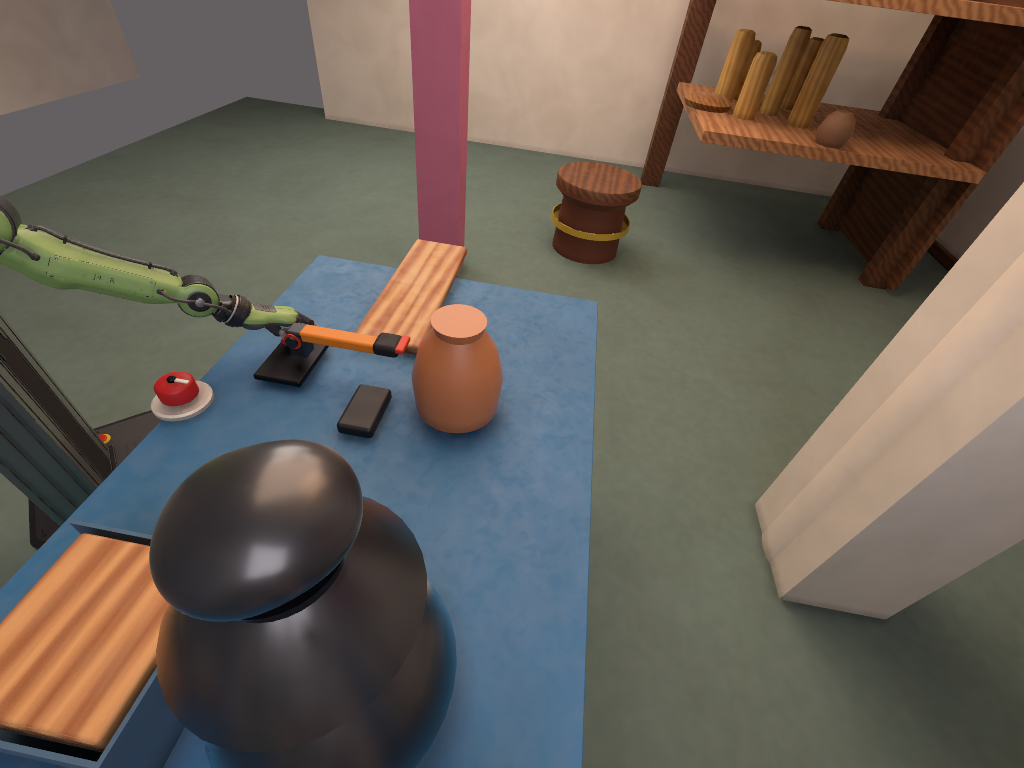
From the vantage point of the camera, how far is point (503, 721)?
23.48 inches

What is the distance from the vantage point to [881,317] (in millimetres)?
2887

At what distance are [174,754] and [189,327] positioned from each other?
212.5 centimetres

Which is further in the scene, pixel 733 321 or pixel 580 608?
pixel 733 321

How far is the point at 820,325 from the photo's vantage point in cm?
275.3

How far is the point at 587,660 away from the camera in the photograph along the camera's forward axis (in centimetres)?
134.1

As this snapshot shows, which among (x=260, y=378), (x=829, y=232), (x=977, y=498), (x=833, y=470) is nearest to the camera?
(x=260, y=378)

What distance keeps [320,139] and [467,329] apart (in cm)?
429.4

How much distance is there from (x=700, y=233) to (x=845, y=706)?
3042mm

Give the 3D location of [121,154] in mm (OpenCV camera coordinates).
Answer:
(-2956, -1737, 3544)

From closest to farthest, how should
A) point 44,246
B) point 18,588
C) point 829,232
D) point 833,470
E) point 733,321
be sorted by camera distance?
point 18,588
point 44,246
point 833,470
point 733,321
point 829,232

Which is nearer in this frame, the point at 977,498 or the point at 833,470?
the point at 977,498

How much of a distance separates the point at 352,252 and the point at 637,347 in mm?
1776

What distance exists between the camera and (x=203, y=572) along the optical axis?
0.907ft

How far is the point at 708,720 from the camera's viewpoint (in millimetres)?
1263

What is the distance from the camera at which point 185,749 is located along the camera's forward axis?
54.7cm

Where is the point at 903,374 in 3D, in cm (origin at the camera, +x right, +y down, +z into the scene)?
(98.3, -2.4, 117.6)

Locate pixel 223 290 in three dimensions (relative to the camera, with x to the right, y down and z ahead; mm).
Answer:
(-1503, -487, 2439)

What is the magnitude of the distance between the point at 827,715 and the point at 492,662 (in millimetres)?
1237

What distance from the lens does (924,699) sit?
1.352 meters

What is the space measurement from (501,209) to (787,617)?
301.5cm

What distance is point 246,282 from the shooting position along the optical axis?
98.80 inches

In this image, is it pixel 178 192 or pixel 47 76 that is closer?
pixel 178 192
